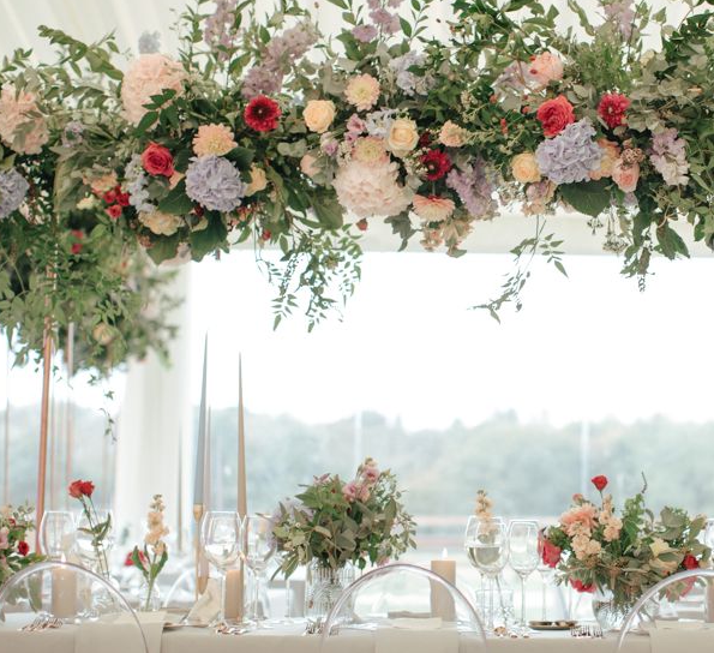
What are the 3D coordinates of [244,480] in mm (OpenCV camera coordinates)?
(-304, 416, 3100)

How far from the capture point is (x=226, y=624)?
9.10ft

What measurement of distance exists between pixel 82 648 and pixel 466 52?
152 centimetres

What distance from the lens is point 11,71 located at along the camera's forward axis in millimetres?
2971

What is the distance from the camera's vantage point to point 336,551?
2823 millimetres

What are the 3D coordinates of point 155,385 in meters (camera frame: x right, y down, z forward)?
(-1.42, 0.42, 8.13)

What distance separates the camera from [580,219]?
7829 mm

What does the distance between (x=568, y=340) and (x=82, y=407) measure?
16.1ft

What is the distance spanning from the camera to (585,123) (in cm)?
245

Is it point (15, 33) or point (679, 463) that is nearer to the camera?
point (15, 33)

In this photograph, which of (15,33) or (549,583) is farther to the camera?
(15,33)

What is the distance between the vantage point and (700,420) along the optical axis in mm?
12177

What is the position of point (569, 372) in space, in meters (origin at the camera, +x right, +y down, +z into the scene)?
(1.72, 0.38, 9.24)

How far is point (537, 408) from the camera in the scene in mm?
10164

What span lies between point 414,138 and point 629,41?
521mm

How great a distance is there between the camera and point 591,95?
2.49m

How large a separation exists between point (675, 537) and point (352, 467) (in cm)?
710

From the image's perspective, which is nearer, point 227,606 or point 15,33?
point 227,606

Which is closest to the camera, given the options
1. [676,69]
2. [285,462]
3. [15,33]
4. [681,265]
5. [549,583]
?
[676,69]

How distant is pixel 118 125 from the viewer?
2.80 meters

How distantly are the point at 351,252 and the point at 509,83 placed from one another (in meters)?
0.77

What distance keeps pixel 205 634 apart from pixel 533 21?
1.57 m

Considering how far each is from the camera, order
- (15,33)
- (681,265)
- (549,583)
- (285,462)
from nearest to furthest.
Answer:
1. (549,583)
2. (15,33)
3. (681,265)
4. (285,462)
